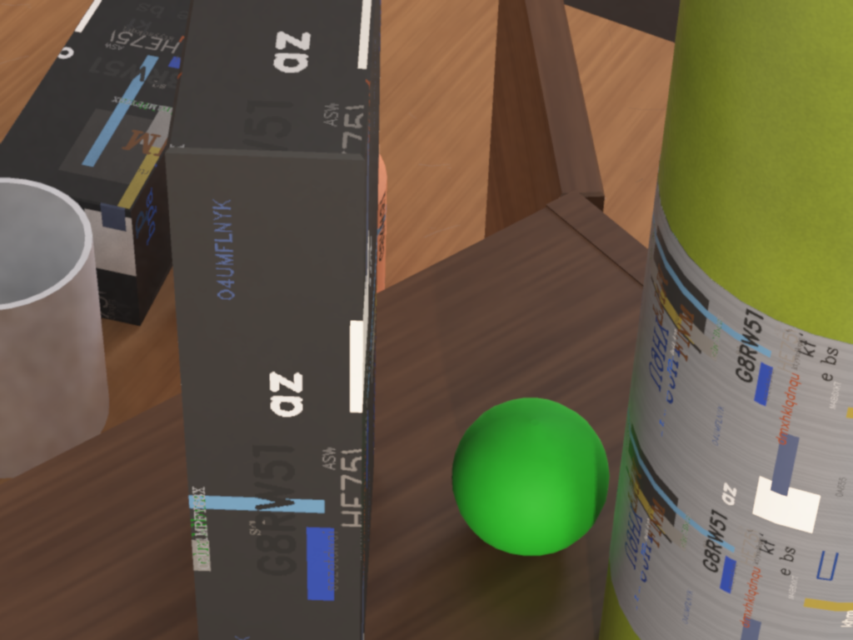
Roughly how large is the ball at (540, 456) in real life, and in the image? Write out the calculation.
True size ≈ 3.9 cm
Opposite edges: (495, 547), (565, 407)
Size in pixels = √((565 − 495)² + (547 − 407)²) = 157 px
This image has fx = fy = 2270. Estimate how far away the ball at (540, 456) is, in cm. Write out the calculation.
Depth = focal length × true size / size in pixels = 2270 × 3.9 / 157 = 56.4 cm
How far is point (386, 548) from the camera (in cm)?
58.2
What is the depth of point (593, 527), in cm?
58.9
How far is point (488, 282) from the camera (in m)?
0.655
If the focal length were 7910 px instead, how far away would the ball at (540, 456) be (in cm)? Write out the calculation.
Depth = focal length × true size / size in pixels = 7910 × 3.9 / 157 = 196.5 cm
